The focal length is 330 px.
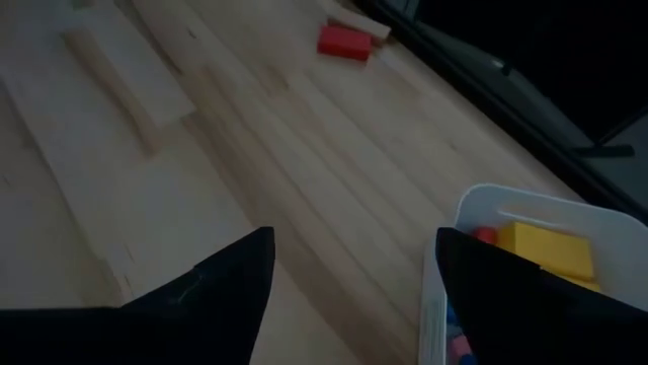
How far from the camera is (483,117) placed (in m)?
0.369

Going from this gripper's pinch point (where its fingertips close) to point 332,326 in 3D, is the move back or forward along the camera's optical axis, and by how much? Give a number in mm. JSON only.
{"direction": "forward", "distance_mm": 144}

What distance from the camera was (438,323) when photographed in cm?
21.8

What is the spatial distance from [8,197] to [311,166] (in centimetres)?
25.6

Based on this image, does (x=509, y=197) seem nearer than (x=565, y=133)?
Yes

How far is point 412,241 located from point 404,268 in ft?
0.083

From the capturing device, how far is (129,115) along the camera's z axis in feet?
1.056

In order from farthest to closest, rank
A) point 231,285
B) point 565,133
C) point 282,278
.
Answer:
point 565,133, point 282,278, point 231,285

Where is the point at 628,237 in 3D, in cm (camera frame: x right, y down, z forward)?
(20.9, 3.7, 22.7)

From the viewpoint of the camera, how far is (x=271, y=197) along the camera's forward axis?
0.297 meters

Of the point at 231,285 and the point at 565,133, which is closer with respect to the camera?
the point at 231,285

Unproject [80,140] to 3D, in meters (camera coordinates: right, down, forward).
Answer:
(-0.229, -0.041, 0.304)

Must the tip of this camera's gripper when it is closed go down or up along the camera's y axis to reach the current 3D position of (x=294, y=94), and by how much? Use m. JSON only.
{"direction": "up", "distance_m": 0.114}

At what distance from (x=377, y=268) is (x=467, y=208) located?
0.088 metres

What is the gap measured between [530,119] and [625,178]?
156.7 centimetres

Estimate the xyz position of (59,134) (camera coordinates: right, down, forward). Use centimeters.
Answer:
(-25.0, -4.6, 30.4)

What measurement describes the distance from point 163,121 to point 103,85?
0.261 feet

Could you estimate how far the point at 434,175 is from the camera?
32.6 centimetres

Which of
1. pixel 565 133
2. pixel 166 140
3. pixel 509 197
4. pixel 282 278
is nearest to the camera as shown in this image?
pixel 509 197

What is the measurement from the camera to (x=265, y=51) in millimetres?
380

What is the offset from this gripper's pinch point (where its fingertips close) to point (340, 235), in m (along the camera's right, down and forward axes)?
(0.001, 0.026, 0.178)

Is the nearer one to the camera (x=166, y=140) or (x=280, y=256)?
(x=280, y=256)

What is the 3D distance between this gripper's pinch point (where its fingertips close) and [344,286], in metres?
0.171

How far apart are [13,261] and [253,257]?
0.920ft

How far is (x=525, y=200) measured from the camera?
9.26 inches

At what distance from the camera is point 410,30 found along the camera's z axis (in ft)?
1.314

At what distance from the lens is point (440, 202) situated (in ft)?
1.027
